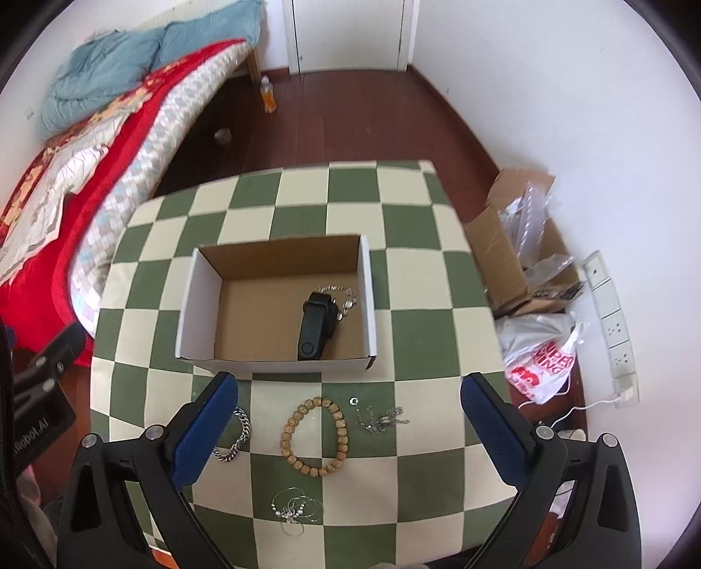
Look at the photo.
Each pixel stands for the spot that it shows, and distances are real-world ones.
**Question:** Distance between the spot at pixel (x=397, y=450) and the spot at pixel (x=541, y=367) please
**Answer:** About 50.9 cm, straight-line.

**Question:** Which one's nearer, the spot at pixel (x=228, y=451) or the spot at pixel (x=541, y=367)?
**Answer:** The closer one is the spot at pixel (x=228, y=451).

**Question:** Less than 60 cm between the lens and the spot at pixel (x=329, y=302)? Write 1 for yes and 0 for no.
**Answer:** 1

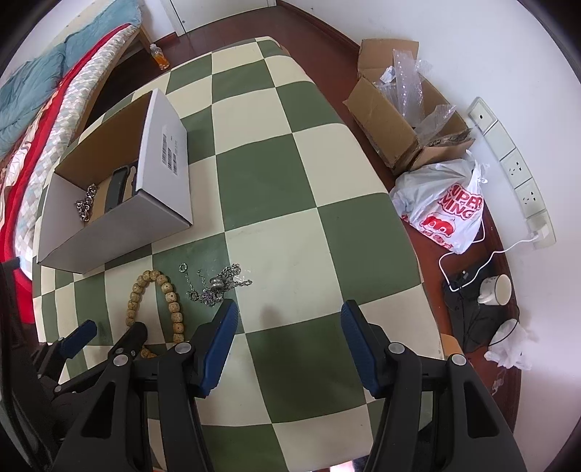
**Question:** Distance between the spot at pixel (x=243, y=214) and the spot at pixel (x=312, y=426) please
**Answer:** About 17.6 cm, straight-line.

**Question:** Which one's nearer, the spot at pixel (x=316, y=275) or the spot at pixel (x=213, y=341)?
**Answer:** The closer one is the spot at pixel (x=213, y=341).

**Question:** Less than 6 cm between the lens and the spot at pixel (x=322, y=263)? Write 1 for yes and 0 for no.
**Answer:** 0

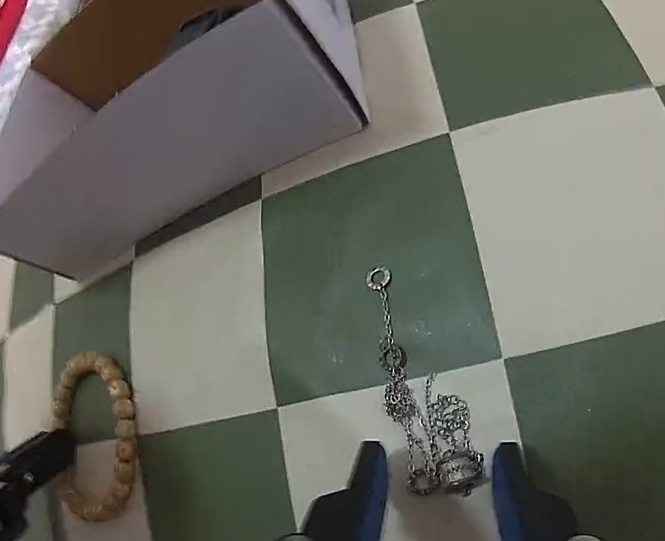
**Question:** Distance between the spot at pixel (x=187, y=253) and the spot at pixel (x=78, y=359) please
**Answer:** About 8.0 cm, straight-line.

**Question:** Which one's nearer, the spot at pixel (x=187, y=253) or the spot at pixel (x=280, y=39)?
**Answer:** The closer one is the spot at pixel (x=280, y=39).

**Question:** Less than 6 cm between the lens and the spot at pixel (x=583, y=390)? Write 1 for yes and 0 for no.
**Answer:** 0

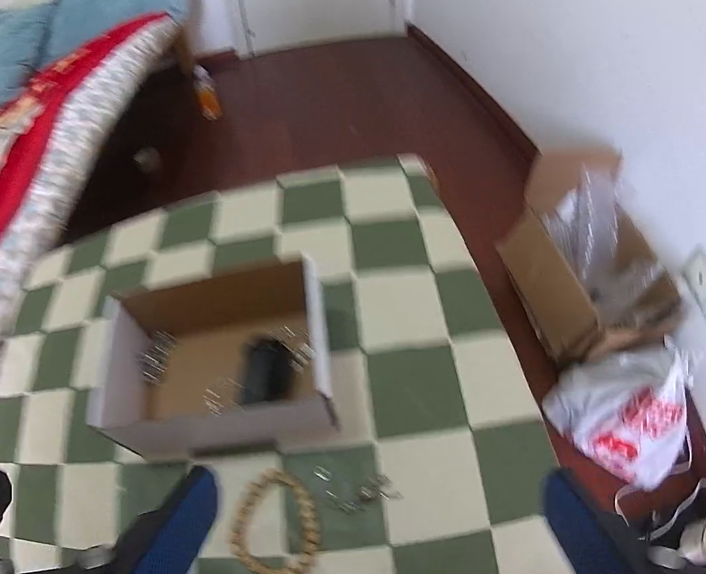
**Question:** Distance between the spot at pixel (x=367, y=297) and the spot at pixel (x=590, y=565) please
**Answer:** About 31.5 cm, straight-line.

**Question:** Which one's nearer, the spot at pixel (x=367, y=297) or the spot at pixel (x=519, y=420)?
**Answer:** The closer one is the spot at pixel (x=519, y=420).

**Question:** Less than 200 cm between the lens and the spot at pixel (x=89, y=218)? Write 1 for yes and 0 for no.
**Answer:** 1

